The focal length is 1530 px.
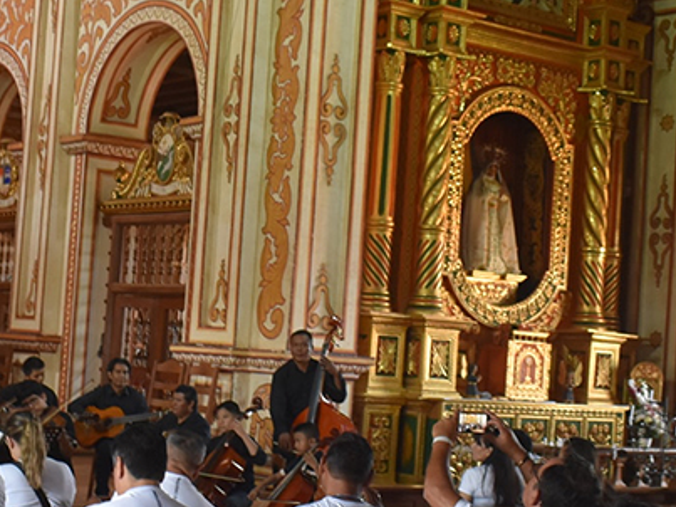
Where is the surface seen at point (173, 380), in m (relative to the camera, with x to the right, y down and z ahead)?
(-1.59, 1.23, 14.75)

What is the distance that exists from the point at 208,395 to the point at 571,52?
201 inches

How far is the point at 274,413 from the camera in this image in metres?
11.0

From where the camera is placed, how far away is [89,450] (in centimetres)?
1142

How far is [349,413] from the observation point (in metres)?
13.4

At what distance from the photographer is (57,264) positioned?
15.8m

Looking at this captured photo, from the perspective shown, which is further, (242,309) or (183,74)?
(183,74)

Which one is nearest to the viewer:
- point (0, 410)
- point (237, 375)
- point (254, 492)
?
point (254, 492)

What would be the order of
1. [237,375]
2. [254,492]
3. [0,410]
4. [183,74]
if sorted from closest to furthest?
[254,492] < [0,410] < [237,375] < [183,74]

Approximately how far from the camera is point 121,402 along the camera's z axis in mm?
11866

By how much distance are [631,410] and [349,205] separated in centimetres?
350

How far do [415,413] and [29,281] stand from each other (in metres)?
4.65

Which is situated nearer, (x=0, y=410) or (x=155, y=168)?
(x=0, y=410)

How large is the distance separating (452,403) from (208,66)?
3757 millimetres

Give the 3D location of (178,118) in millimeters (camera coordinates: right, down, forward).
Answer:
(-1617, -1371, 15438)

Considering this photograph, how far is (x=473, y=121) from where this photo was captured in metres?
14.6

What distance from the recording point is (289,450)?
10291 millimetres

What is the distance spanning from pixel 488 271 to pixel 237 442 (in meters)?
5.64

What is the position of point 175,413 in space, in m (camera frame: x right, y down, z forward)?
(-1.20, 1.19, 11.28)

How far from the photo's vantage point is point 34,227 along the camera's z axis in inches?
633

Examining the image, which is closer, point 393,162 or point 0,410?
point 0,410

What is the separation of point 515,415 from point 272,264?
2.65m

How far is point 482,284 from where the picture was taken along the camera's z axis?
14791 millimetres
